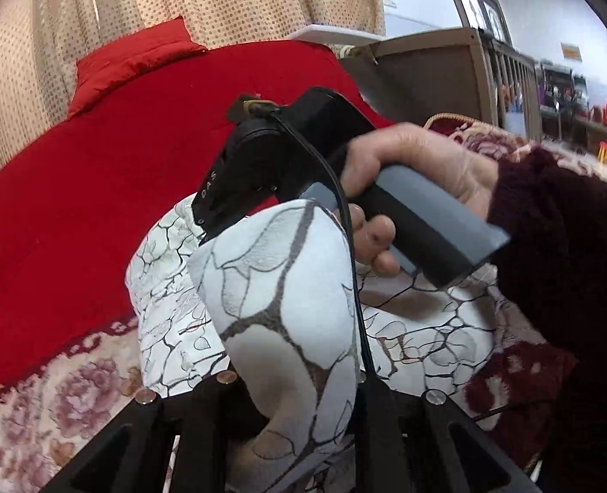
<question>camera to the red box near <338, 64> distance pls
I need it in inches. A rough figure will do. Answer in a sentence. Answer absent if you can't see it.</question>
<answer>absent</answer>
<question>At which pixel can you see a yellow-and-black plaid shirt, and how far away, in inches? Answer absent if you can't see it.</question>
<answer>absent</answer>
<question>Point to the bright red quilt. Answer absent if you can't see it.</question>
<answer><86, 203></answer>
